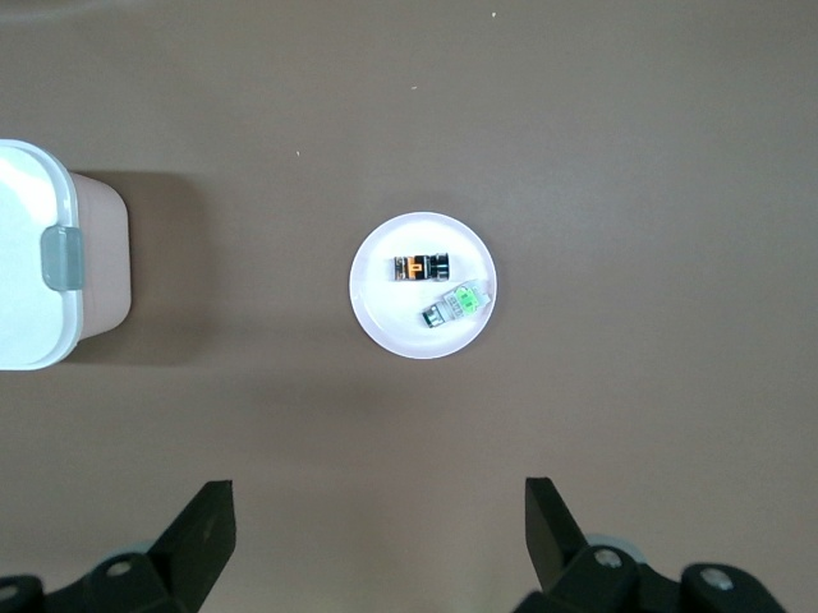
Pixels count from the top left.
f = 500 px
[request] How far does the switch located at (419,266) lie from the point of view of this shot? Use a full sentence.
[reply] The estimated depth of the switch located at (419,266) from the camera is 62.1 cm.
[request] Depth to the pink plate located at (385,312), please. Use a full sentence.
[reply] From the lens, the pink plate located at (385,312) is about 63.5 cm away.
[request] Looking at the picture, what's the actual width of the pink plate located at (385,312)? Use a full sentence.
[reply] Side to side, the width of the pink plate located at (385,312) is about 18.4 cm.
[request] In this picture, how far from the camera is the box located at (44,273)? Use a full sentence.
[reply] The depth of the box located at (44,273) is 49.9 cm.
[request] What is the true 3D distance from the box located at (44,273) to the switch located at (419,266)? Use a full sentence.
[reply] The vector from the box located at (44,273) to the switch located at (419,266) has a length of 40.4 cm.
